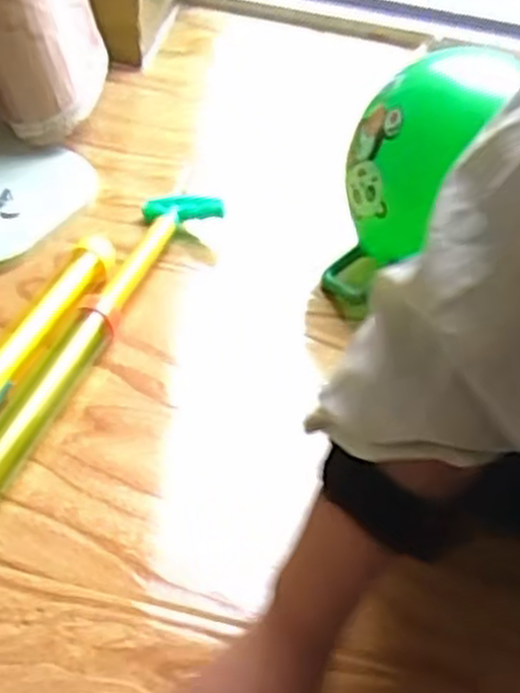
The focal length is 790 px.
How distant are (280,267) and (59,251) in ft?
1.02

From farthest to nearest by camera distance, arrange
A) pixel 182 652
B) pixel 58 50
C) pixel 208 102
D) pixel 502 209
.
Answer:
pixel 208 102
pixel 58 50
pixel 182 652
pixel 502 209

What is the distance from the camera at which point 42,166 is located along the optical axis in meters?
0.71

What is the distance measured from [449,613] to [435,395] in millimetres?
216

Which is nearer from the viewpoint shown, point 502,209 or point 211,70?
point 502,209

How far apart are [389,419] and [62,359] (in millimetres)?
290

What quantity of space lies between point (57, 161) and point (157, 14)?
1.172ft

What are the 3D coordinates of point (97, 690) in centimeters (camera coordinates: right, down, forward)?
(-8.5, 18.1, 38.4)

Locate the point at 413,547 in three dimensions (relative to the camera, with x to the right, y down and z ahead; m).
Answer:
(0.065, 0.085, 0.331)

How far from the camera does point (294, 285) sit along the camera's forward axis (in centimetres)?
90.9

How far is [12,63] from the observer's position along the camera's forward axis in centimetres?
65.9

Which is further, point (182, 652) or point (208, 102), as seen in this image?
point (208, 102)

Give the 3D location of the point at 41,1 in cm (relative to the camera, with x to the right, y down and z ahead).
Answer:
(-17.2, -25.8, 66.5)

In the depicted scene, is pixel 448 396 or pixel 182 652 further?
pixel 182 652

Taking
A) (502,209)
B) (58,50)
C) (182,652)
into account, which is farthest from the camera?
(58,50)

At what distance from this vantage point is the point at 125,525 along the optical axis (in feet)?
1.52

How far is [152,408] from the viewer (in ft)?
1.79

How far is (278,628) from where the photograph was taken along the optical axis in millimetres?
326

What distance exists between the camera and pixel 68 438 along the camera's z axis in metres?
0.51

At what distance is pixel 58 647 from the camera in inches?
15.66

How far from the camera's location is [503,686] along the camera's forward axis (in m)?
0.42

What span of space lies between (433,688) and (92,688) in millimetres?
187

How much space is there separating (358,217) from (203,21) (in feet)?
1.47
